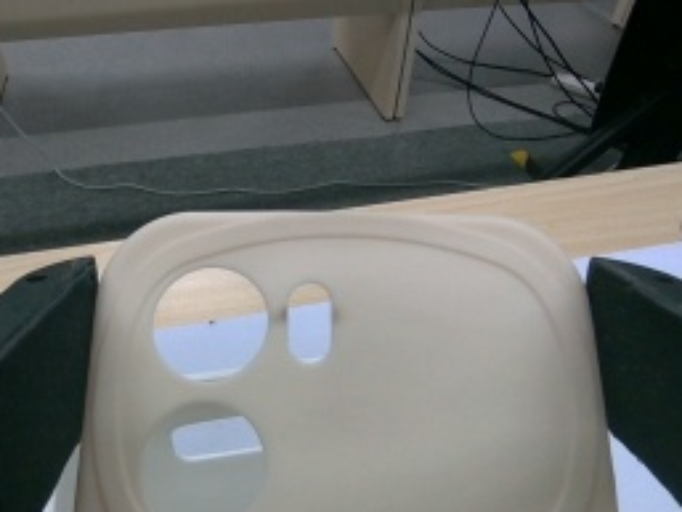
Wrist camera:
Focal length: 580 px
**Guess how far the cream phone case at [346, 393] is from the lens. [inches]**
3.5 inches

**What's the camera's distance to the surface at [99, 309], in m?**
0.088 metres

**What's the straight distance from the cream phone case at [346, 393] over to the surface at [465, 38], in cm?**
236.7 centimetres

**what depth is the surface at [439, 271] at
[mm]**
92 millimetres

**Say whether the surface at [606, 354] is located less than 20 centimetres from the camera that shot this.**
yes

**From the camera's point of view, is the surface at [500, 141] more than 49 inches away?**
yes

